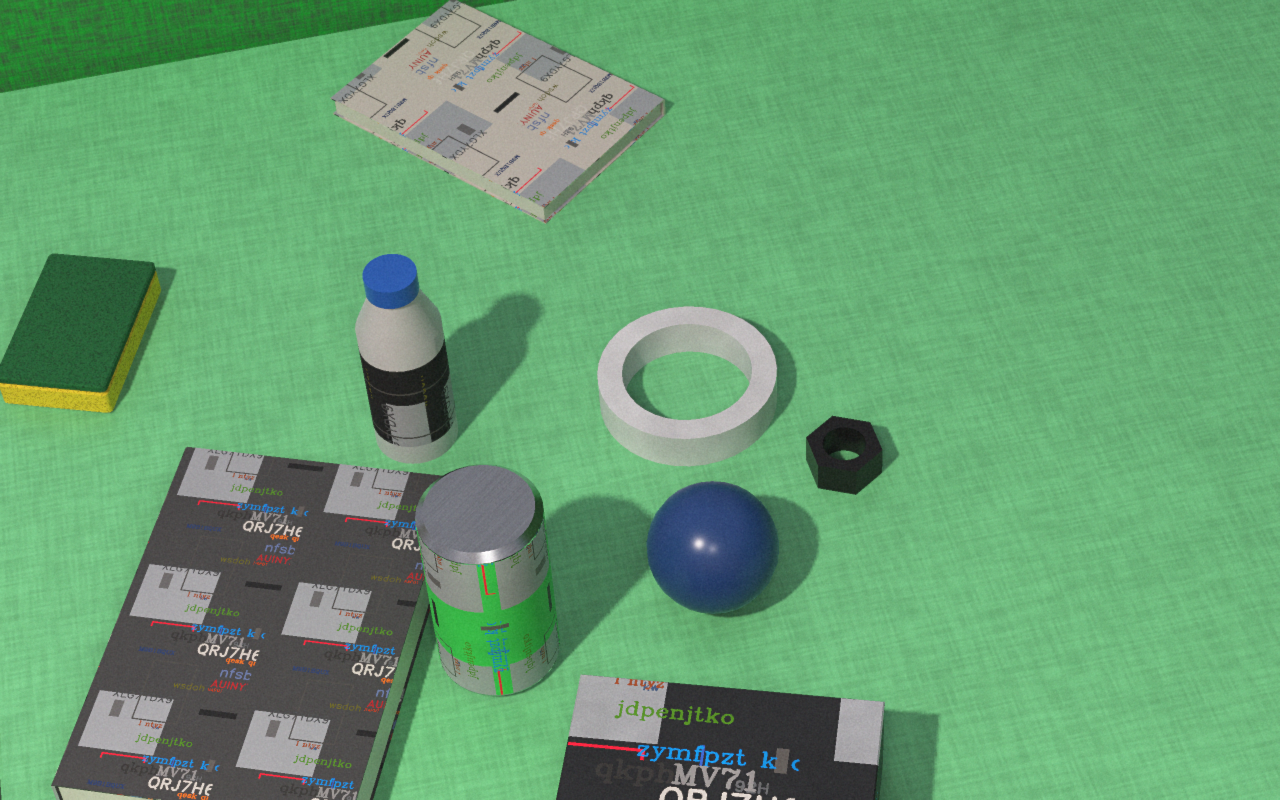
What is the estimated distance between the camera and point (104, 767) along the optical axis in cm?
134.9

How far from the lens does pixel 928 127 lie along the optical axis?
1.687 metres

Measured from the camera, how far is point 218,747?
1354 millimetres

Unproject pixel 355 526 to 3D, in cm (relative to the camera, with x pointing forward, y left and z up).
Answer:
(144.8, 15.8, -7.0)

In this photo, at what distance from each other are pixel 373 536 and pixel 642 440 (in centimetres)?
16.7

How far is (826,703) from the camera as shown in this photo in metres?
1.317

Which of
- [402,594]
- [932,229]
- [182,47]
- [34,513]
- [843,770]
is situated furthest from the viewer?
[182,47]

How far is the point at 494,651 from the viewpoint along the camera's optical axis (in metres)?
1.369

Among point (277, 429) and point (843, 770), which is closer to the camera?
point (843, 770)

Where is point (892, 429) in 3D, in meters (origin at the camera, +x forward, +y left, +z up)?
(1.516, -0.147, -0.017)

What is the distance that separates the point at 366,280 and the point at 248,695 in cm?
23.5

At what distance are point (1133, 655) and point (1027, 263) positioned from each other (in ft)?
0.981

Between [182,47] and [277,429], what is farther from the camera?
[182,47]

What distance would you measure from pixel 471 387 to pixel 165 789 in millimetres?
332

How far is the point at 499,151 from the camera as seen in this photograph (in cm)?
167.1

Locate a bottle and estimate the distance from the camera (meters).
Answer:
(405, 363), 1.453 meters

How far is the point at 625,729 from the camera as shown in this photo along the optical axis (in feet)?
4.306

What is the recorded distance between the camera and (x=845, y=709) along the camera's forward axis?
4.311 ft

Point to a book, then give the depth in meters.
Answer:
[499,109], 1.698 meters
